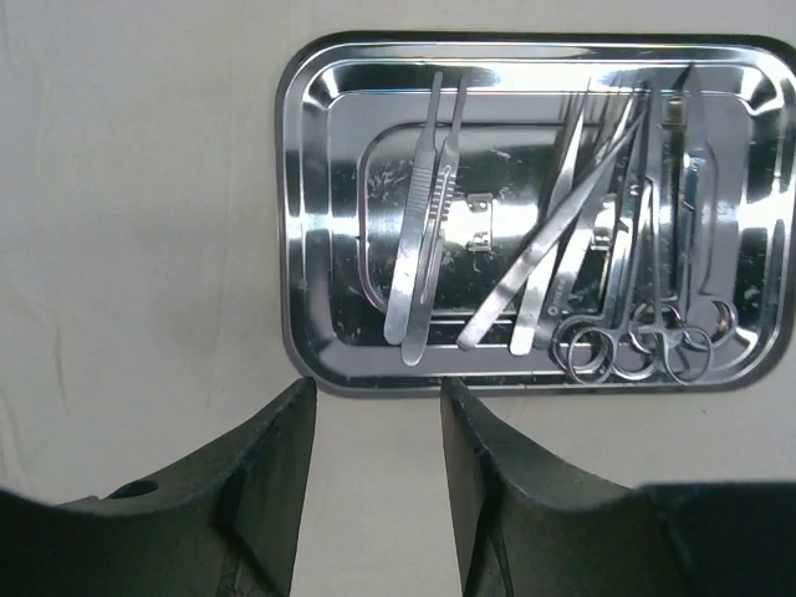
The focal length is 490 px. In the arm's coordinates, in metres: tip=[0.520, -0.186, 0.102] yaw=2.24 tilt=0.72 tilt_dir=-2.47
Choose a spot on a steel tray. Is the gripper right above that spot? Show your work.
Steel tray: pixel (352, 100)
Spot straight below the gripper: (385, 330)
Error right in the image ≈ -0.015 m
Error up in the image ≈ 0.108 m
Image right, in the arm's axes = (cos(yaw), sin(yaw)) = (cos(2.24), sin(2.24)) = (-0.620, 0.784)
Image up, in the arm's axes = (-sin(yaw), cos(yaw)) = (-0.784, -0.620)
Move = error right · image right + error up · image up = -0.015 · (-0.620, 0.784) + 0.108 · (-0.784, -0.620) = (-0.075, -0.079) m
Target = tip + move = (0.520, -0.186) + (-0.075, -0.079) = (0.445, -0.265) m
Distance to move = √((-0.075)² + (-0.079)²) = 0.109 m
Lined up (within 0.02 m)? 0.109 ≥ 0.02, so no
